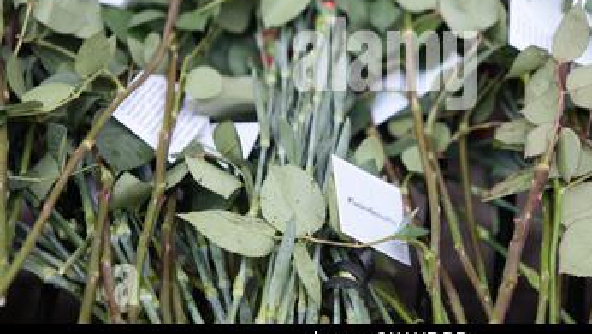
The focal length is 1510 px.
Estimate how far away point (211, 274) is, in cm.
107.6
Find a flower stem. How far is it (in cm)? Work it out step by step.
Location: (430, 184)
Opposite edges: (409, 29), (440, 321)
Size in pixels = sqrt((440 - 409)^2 + (321 - 29)^2) = 294 px
True size ≈ 20.5 cm
Depth = focal length * true size / size in pixels = 1510 * 20.5 / 294 = 105.3 cm
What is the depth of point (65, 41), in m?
1.209
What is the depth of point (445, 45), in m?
1.233
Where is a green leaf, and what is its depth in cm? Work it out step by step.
Location: (233, 232)
Opposite edges: (180, 214), (274, 244)
Size in pixels = sqrt((274 - 180)^2 + (244 - 214)^2) = 99 px
True size ≈ 6.7 cm
Depth = focal length * true size / size in pixels = 1510 * 6.7 / 99 = 102.2 cm
